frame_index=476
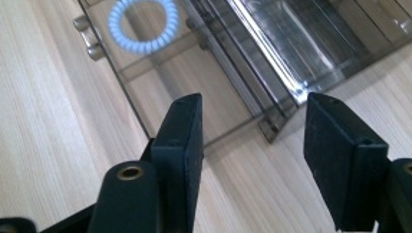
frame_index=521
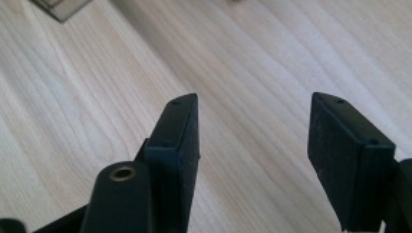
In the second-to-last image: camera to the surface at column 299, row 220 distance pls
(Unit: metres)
0.253
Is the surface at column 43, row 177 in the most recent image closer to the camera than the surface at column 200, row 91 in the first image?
Yes
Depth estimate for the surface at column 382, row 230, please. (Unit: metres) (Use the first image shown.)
0.070
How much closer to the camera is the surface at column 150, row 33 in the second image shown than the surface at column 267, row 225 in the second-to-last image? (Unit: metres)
0.075
